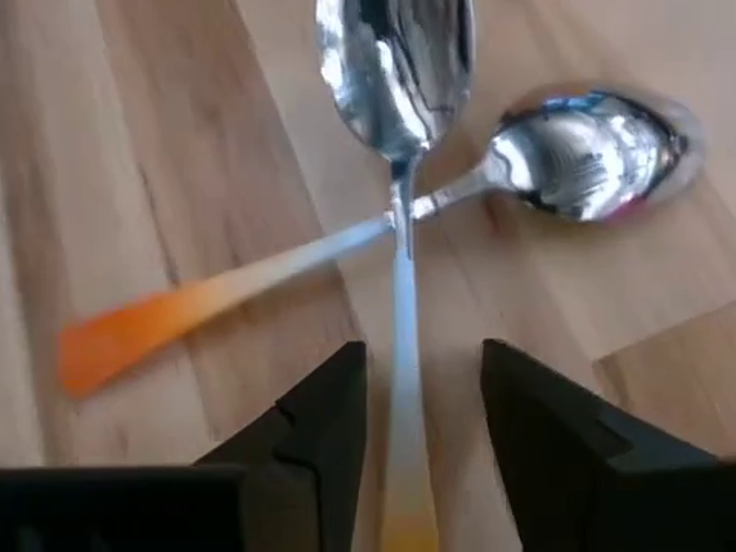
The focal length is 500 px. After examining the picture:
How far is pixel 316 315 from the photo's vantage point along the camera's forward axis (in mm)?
123

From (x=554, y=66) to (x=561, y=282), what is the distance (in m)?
0.057

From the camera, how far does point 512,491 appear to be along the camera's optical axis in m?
0.086

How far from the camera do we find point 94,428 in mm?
127

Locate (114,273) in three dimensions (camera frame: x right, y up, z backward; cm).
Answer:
(-6.9, 0.1, -13.7)

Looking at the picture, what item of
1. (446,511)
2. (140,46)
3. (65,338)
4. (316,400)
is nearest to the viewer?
(316,400)

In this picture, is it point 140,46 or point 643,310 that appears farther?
point 140,46

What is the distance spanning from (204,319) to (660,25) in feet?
0.447

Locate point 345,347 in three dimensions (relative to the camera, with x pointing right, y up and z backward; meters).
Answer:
(-0.004, -0.014, -0.100)

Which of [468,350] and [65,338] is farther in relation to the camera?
[65,338]

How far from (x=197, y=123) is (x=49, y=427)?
3.56 inches

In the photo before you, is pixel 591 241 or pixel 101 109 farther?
pixel 101 109

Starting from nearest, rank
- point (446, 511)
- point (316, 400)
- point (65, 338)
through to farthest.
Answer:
point (316, 400) < point (446, 511) < point (65, 338)

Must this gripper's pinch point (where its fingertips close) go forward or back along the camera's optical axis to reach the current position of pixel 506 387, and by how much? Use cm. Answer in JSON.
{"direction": "back", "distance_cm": 2.2}

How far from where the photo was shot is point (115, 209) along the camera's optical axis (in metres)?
0.142

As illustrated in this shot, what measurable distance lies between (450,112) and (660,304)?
0.205ft

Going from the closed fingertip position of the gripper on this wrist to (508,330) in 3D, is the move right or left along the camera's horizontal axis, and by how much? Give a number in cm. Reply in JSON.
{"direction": "right", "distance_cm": 1.9}

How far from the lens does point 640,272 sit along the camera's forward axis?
110 millimetres

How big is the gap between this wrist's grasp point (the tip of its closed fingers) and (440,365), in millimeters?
6

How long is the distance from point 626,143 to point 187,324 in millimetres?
111

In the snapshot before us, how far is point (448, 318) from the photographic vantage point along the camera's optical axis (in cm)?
11.6

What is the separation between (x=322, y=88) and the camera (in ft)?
0.455

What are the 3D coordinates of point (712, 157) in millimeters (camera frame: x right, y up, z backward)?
(80, 28, -113)

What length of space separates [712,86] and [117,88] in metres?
0.164

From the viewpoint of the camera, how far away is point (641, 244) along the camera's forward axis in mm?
111

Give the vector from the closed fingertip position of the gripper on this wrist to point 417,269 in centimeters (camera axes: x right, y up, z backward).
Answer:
(-0.1, 2.0, -1.2)

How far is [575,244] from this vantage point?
0.114 m
